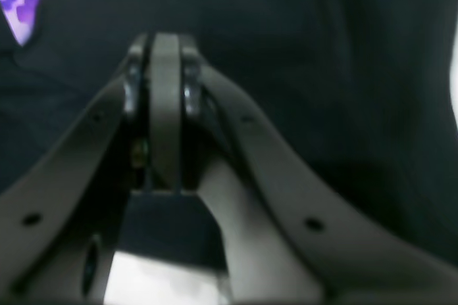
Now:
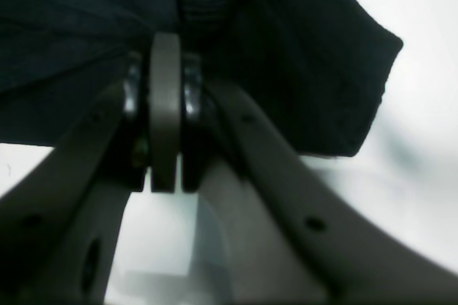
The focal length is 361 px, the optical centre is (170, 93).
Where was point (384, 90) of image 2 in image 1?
hidden
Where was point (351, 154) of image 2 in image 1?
hidden
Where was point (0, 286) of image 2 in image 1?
on the gripper
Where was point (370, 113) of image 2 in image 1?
hidden
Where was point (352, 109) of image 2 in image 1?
hidden
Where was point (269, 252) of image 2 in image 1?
on the gripper
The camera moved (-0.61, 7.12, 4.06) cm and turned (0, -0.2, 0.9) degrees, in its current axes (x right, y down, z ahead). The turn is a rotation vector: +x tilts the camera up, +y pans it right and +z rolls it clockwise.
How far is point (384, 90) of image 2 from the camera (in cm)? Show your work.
Match in image 1: hidden, so can't triangulate
Depth: about 12.8 cm
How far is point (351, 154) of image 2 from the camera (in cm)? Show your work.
Match in image 1: hidden, so can't triangulate
Depth: about 13.0 cm
